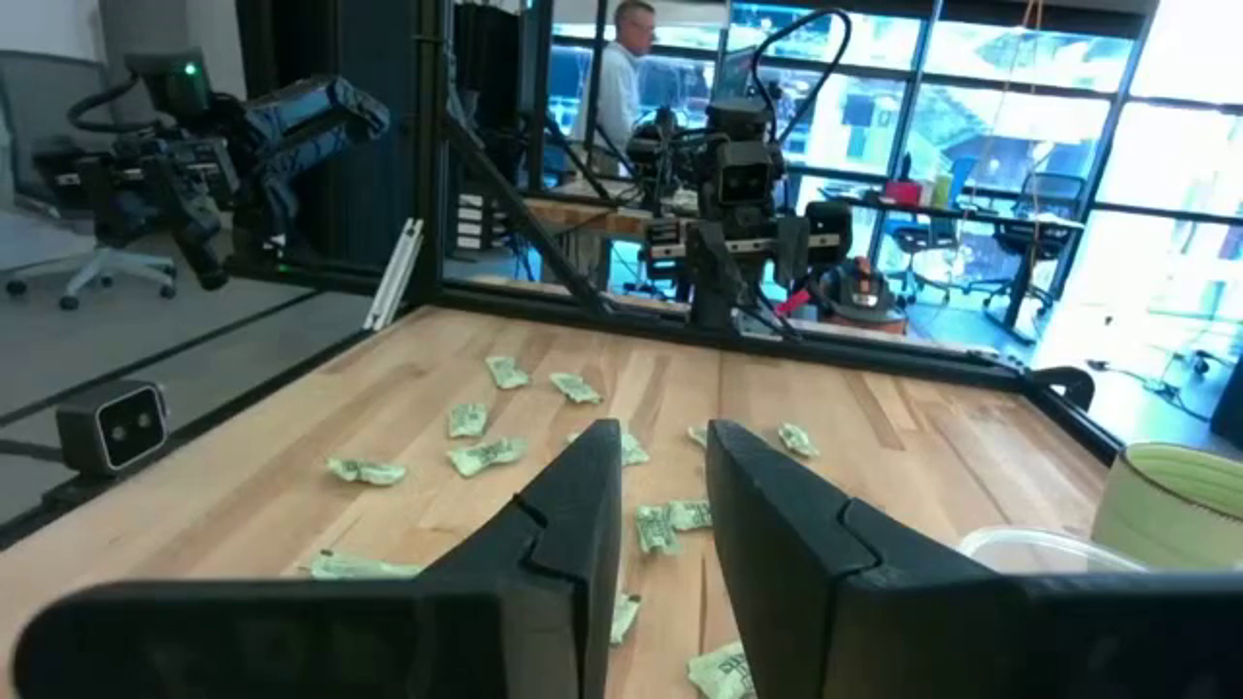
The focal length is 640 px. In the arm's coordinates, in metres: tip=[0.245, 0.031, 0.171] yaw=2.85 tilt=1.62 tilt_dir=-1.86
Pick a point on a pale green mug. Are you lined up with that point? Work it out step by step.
Pale green mug: pixel (1168, 523)
Spot straight below the gripper: below the picture
Error right in the picture ≈ 0.265 m
Error up in the picture ≈ 0.167 m
Picture right, in the arm's axes = (cos(yaw), sin(yaw)) = (cos(2.85), sin(2.85)) = (-0.958, 0.287)
Picture up, in the arm's axes = (-sin(yaw), cos(yaw)) = (-0.287, -0.958)
Move = error right × picture right + error up × picture up = 0.265 × (-0.958, 0.287) + 0.167 × (-0.287, -0.958) = (-0.302, -0.084) m
New position = tip + move = (0.245, 0.031) + (-0.302, -0.084) = (-0.057, -0.053) m
Distance to move = √((-0.302)² + (-0.084)²) = 0.313 m
Lined up (within 0.02 m)? 0.313 ≥ 0.02, so no
